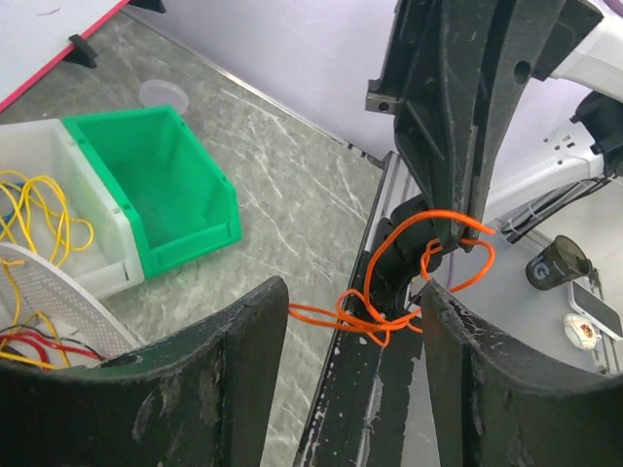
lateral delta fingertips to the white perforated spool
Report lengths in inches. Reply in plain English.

7.7 inches left, approximately.

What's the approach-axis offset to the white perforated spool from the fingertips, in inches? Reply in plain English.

Around 2.1 inches to go.

